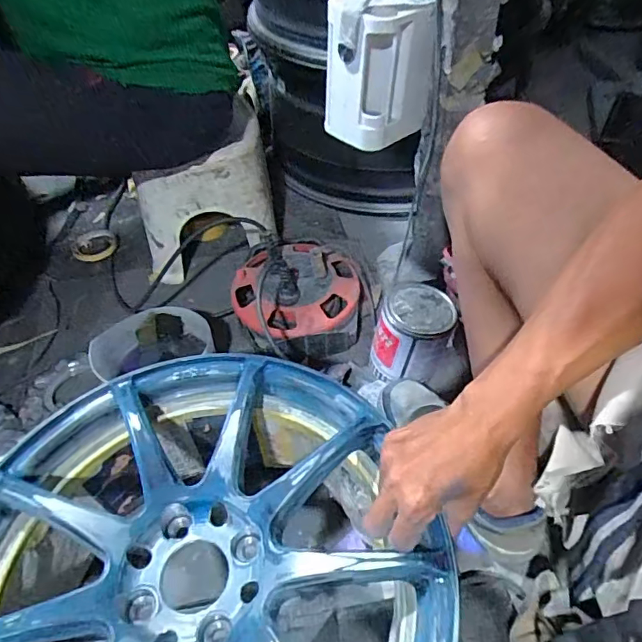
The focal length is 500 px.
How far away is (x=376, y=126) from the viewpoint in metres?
0.633

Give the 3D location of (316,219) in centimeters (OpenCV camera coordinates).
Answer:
(-1.0, -20.6, 101.3)

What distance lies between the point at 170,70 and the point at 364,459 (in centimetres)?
51.6

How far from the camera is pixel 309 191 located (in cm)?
105.1

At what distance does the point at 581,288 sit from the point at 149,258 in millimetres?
748

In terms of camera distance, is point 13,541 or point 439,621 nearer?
point 439,621

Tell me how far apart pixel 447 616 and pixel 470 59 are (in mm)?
571

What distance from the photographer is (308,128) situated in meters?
0.972

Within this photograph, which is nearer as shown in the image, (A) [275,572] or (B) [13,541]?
(A) [275,572]

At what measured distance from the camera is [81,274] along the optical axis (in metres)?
0.904

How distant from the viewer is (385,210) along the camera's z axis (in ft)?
3.344

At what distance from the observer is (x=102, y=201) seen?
39.68 inches

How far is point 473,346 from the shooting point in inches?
20.35

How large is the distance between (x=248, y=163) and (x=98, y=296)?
0.356 meters

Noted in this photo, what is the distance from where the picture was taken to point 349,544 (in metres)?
0.605

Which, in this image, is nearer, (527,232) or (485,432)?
(485,432)

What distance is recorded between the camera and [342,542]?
609mm

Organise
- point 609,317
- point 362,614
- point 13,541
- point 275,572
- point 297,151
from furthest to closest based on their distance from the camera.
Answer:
1. point 297,151
2. point 362,614
3. point 13,541
4. point 275,572
5. point 609,317

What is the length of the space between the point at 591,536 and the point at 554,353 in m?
0.172

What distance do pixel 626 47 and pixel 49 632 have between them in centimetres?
169.5

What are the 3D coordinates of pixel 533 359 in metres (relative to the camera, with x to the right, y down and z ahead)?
(0.160, 0.029, 0.379)

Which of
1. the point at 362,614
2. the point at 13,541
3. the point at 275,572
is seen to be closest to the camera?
the point at 275,572

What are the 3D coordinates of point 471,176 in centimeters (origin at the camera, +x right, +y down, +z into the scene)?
(13.1, -12.6, 43.8)
